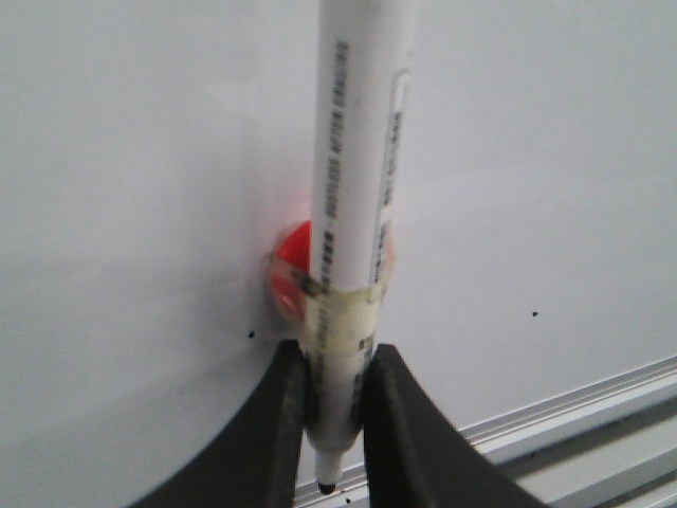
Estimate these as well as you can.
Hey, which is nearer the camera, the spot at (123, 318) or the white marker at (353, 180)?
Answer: The white marker at (353, 180).
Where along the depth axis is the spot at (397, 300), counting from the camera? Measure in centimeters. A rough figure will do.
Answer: ~14 cm.
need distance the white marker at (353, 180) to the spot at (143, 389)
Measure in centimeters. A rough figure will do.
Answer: ~8 cm.
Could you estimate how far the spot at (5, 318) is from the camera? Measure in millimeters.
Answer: ~106 mm.
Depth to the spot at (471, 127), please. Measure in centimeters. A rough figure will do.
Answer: ~13 cm.
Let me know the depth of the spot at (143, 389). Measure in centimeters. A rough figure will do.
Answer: ~12 cm.
